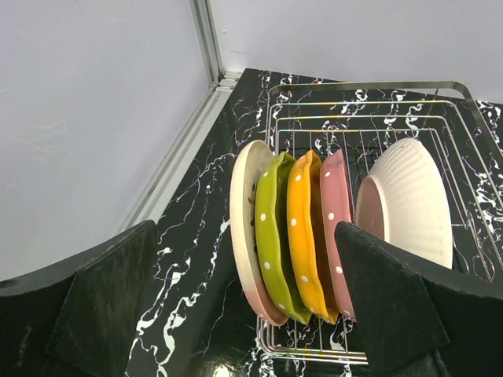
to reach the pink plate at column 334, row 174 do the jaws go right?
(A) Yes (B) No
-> A
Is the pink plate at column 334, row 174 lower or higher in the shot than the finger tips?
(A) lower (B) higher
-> B
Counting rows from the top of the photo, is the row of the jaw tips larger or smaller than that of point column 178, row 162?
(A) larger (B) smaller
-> A
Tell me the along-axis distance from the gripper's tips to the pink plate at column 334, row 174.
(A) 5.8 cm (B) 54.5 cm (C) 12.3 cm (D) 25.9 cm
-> C
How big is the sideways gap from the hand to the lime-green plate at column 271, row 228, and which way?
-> right: 1.8 cm
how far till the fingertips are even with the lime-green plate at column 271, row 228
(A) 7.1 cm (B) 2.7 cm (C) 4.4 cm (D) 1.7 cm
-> A
